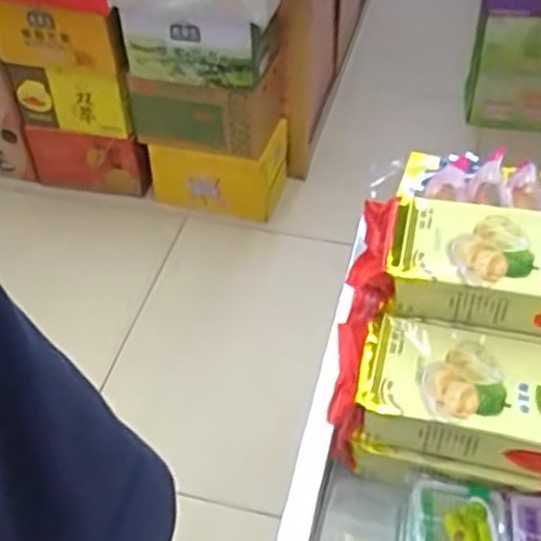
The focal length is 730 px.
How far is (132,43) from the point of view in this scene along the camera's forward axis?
171.1cm

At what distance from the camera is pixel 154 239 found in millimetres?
2157

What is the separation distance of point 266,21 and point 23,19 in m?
0.619

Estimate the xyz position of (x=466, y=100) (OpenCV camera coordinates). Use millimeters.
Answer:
(724, -628, 2655)

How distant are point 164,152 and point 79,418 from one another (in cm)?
174.6

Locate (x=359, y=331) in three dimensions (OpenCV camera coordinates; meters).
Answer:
(0.086, 0.058, 0.706)

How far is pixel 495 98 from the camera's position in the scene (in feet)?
7.872

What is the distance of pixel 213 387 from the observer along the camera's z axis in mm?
2127

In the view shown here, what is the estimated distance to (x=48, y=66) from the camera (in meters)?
1.849

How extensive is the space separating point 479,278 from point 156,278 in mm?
1596

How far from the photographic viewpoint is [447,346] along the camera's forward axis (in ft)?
2.256

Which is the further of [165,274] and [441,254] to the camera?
[165,274]

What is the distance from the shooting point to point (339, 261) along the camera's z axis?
1.976 metres

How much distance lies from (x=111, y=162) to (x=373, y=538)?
1563mm

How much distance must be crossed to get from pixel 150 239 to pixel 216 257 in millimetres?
213

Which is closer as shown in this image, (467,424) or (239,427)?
(467,424)

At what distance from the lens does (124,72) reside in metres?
1.821

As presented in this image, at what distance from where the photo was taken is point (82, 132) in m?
2.015

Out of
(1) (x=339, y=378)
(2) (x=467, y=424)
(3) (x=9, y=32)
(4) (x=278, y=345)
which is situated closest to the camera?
(2) (x=467, y=424)

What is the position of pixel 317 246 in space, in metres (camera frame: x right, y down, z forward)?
(0.128, -0.066, 1.993)

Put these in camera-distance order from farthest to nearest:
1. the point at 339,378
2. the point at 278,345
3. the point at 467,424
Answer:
the point at 278,345
the point at 339,378
the point at 467,424

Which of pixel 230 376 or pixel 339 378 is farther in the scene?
pixel 230 376

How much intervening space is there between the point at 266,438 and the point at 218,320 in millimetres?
357
